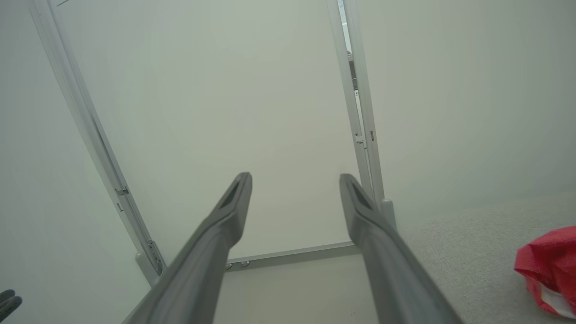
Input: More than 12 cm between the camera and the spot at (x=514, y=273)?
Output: Yep
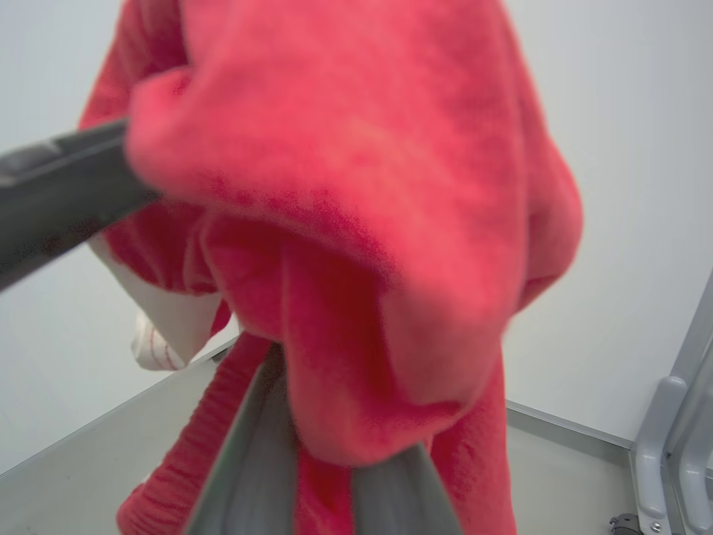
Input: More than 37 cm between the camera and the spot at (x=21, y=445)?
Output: Yep
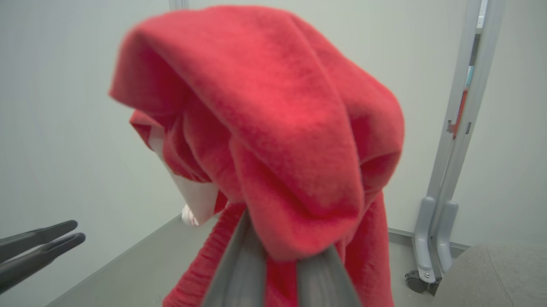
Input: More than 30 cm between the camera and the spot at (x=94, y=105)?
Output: Yep
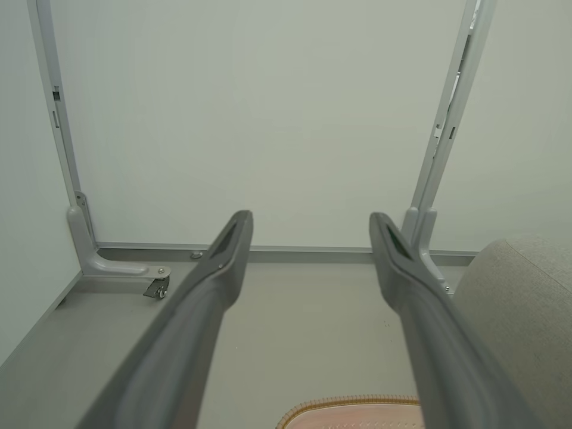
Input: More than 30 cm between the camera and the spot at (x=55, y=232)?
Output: Yep
